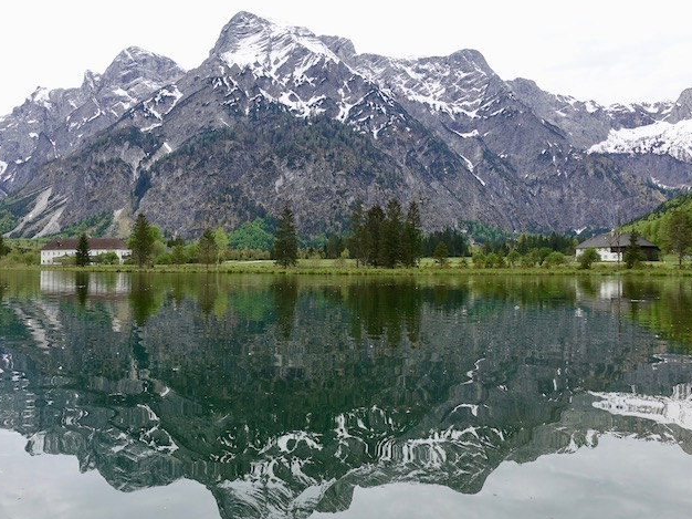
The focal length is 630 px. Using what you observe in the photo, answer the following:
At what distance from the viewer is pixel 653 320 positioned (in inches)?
2023

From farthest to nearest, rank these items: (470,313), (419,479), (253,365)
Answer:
(470,313)
(253,365)
(419,479)

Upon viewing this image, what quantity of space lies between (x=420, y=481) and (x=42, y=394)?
1572 centimetres

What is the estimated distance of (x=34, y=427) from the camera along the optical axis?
19.6m

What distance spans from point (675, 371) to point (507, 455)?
52.4 feet

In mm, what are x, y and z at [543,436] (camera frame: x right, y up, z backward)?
(6135, -5516, -19925)

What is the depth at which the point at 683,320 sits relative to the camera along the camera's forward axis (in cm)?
5158

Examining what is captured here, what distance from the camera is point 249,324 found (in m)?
46.7

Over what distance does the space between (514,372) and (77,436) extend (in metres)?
19.1

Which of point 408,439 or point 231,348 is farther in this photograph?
point 231,348

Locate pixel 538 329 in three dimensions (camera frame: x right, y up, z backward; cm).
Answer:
(1368, -496, -4542)

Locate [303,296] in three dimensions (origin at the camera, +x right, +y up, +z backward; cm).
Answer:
(-530, -455, -7797)

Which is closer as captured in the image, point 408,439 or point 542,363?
point 408,439

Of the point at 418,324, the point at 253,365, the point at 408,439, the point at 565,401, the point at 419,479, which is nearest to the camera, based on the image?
the point at 419,479

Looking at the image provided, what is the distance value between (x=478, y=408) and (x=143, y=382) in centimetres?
1362

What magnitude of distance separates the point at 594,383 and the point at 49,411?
21.7 m

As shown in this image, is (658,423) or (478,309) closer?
(658,423)

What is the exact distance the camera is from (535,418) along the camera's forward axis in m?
21.7

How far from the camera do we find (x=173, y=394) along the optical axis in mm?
24054

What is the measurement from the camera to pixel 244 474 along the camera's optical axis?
16.0 m

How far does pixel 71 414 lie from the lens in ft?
69.2

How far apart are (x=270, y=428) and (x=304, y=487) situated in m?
4.77

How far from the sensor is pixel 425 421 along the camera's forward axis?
21.0m
